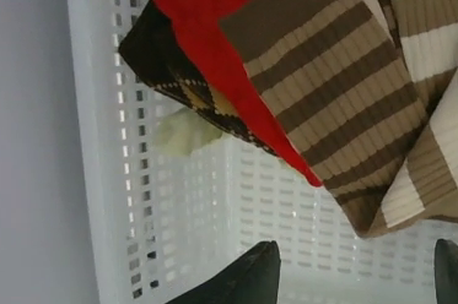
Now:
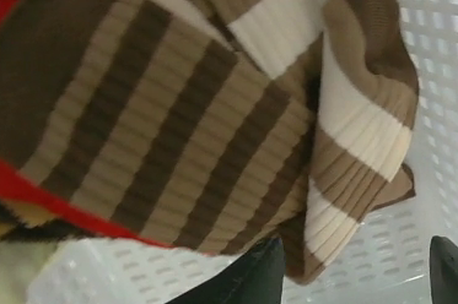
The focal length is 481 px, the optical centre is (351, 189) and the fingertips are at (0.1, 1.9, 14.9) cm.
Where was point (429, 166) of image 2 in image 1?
out of view
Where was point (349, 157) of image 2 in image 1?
[439, 152]
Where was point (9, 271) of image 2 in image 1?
[190, 131]
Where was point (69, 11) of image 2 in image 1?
out of view
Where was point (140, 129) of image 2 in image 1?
[321, 71]
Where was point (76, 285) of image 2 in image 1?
[209, 175]
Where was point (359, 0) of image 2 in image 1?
out of view
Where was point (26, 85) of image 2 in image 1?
[275, 19]
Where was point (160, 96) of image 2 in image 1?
[342, 58]
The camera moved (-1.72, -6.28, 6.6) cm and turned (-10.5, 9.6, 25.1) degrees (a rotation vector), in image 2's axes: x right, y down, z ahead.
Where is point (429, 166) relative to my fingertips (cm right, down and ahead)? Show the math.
Match in image 1: out of view, so can't triangulate
Depth by eye ≈ 24.8 cm
Right of the camera = (x - centre x) · depth / focal length = (429 - 351) · 24.8 / 481 = 4.0 cm
Down from the camera = (y - centre y) · depth / focal length = (166 - 189) · 24.8 / 481 = -1.2 cm
Offset = (right, down, depth) - fingertips = (4.0, -1.2, 24.8) - (0.1, 1.9, 14.9) = (3.9, -3.1, 9.9) cm
Would closing now pinch that exact spot? no
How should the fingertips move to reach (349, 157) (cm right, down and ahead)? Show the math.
Match in image 1: (439, 152)
Lens distortion: small
Without the rotation = (439, 152) rotated by (10.5, -9.6, -25.1) degrees = (318, 47)
Disparity in y = 47 - 157 = -110 px
Pixels from centre = 47 - 189 = -142 px
Depth = (focal length · move down - pixels from centre · move ahead) / disparity = (481 · (-6.28) - (-142) · 6.6) / (-110) = (-3020.68 - (-937.2)) / (-110) = -2083.48 / (-110) = 18.9 cm
Right of the camera = (x - centre x) · depth / focal length = (349 - 351) · 18.9 / 481 = -0.1 cm
Down from the camera = (y - centre y) · depth / focal length = (157 - 189) · 18.9 / 481 = -1.3 cm
Offset = (right, down, depth) - fingertips = (-0.1, -1.3, 18.9) - (0.1, 1.9, 14.9) = (-0.2, -3.2, 4.0) cm
Would closing now pinch that exact spot? no
